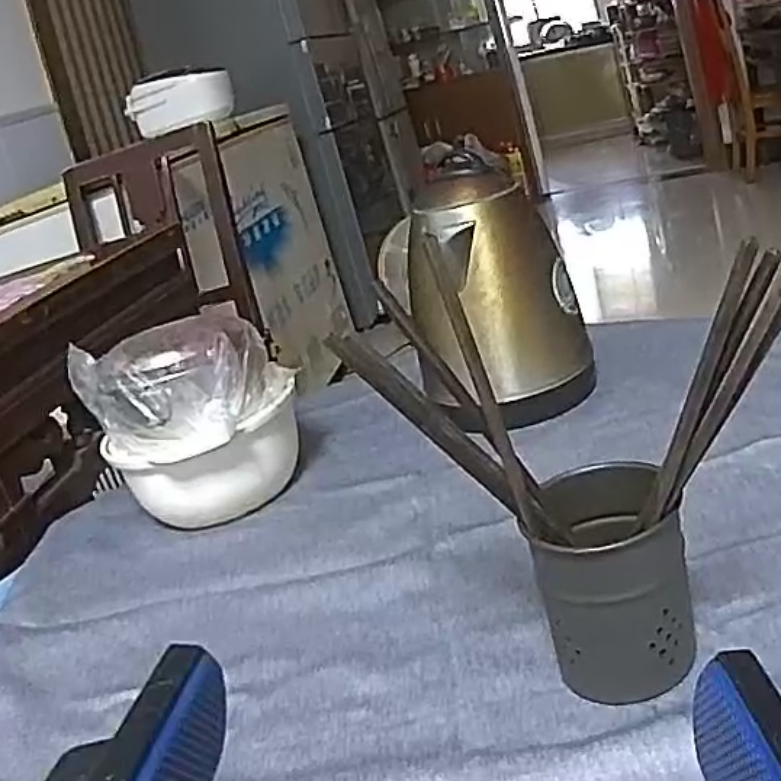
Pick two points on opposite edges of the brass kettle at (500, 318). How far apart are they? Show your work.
Actual span ≈ 22.7 cm
Endpoints: (442, 176), (542, 420)
Span in the image = √((542 - 442)² + (420 - 176)²) = 264 px
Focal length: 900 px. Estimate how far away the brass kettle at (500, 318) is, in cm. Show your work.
Depth = focal length · actual span / span in the image = 900 · 22.7 / 264 = 77.4 cm
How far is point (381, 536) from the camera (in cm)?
65.8
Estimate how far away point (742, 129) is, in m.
4.265
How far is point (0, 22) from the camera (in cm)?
226.6
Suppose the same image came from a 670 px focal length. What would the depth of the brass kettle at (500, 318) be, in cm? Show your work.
Depth = focal length · actual span / span in the image = 670 · 22.7 / 264 = 57.6 cm
